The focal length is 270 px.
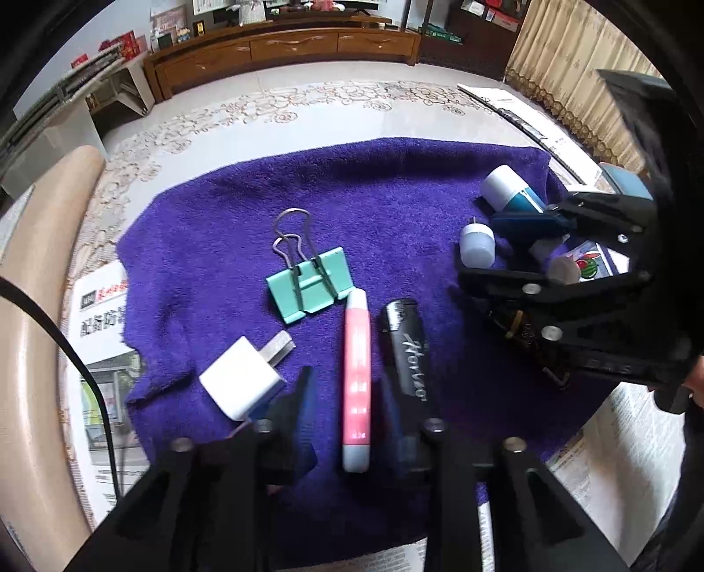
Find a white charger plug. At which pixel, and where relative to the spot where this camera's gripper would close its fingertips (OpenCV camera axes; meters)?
(240, 383), offset (-0.043, -0.003, -0.029)

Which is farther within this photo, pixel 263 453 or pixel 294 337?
pixel 294 337

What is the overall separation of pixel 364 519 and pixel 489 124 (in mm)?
431

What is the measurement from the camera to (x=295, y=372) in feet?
0.427

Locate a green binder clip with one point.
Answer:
(310, 286)

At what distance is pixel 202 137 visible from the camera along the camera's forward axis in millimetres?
213

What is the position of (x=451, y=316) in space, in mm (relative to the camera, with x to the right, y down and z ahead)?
(59, 6, 147)

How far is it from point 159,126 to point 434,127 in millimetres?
342

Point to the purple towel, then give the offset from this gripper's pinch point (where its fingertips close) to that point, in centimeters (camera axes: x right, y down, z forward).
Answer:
(396,211), offset (3.3, -9.9, 4.4)

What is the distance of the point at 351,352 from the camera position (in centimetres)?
12.3

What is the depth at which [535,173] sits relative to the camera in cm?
18.6

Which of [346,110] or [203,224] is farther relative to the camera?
[346,110]

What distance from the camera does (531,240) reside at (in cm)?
14.9

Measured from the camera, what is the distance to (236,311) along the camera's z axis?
139mm

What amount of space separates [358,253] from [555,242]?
135 millimetres

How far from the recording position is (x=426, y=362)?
0.123m

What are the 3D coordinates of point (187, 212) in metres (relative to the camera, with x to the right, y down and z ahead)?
(-0.099, -0.058, 0.139)

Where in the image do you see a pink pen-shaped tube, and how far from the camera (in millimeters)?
(357, 387), 116 millimeters

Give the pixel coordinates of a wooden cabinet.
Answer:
(286,49)

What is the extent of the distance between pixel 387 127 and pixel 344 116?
0.156 feet

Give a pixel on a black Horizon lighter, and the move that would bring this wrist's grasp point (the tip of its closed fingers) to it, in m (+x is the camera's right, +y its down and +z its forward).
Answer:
[407, 352], offset (0.029, -0.013, -0.006)

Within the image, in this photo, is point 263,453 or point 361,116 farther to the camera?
point 361,116

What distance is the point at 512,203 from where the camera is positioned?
0.518 feet
